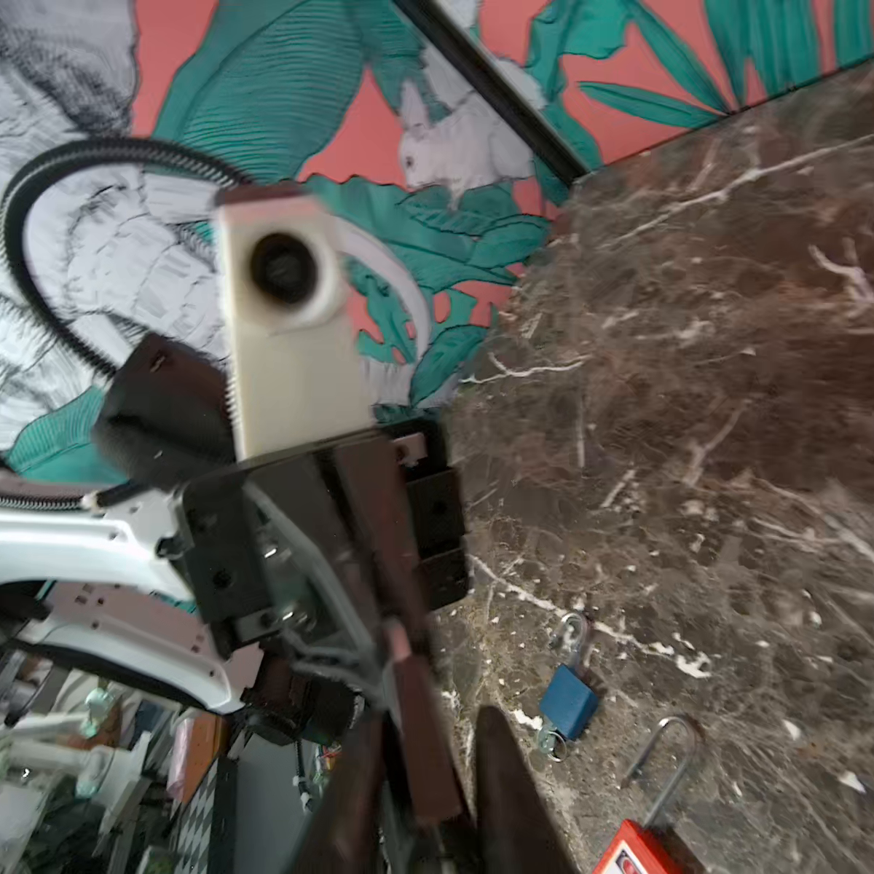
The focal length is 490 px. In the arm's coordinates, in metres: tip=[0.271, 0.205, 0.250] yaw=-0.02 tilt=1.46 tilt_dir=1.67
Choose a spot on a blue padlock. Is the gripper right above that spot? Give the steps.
Blue padlock: pixel (568, 700)
Going straight down, the gripper lands: below the image
Error right in the image ≈ -0.108 m
Error up in the image ≈ 0.134 m
Image right, in the arm's axes = (cos(yaw), sin(yaw)) = (cos(-0.02), sin(-0.02)) = (1.000, -0.020)
Image up, in the arm's axes = (-sin(yaw), cos(yaw)) = (0.020, 1.000)
Move = error right × image right + error up × image up = -0.108 × (1.000, -0.020) + 0.134 × (0.020, 1.000) = (-0.105, 0.136) m
New position = tip + move = (0.271, 0.205) + (-0.105, 0.136) = (0.166, 0.341) m
Distance to move = √((-0.105)² + 0.136²) = 0.172 m
Lined up (within 0.02 m)? 0.172 ≥ 0.02, so no
